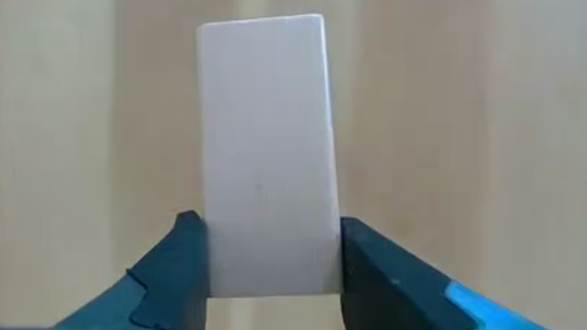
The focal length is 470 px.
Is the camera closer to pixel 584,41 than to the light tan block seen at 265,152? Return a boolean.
false
